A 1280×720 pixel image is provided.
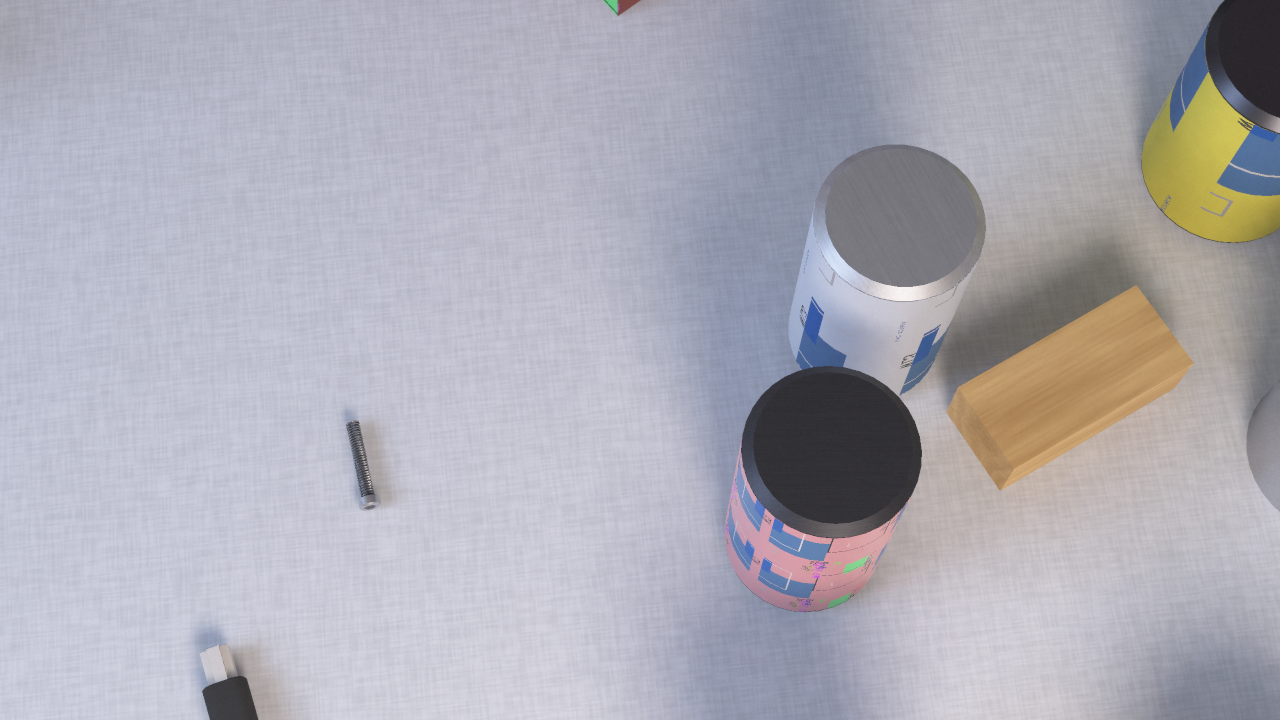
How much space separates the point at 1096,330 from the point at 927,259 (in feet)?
0.41

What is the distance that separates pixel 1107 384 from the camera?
0.81 metres

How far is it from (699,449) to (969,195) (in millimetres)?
169

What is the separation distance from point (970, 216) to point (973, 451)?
134 millimetres

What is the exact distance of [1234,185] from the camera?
0.82m

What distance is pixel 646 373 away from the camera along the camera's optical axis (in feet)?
2.77

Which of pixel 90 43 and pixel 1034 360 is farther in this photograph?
pixel 90 43

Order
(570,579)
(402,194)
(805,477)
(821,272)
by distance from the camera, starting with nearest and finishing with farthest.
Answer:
(805,477), (821,272), (570,579), (402,194)

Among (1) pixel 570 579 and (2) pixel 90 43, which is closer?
(1) pixel 570 579

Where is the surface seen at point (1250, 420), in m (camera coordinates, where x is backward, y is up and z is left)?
(-0.840, -0.026, -0.264)

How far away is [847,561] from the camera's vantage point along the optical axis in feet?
2.41

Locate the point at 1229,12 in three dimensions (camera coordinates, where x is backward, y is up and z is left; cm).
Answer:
(-78.7, 14.1, -23.9)

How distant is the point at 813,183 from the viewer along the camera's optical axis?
87.9cm

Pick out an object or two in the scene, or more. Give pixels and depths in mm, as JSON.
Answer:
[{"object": "block", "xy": [1068, 387], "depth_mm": 812}]

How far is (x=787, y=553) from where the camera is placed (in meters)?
0.73

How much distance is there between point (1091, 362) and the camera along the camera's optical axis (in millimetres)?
817

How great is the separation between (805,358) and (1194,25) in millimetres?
259

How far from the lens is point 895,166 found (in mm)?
747
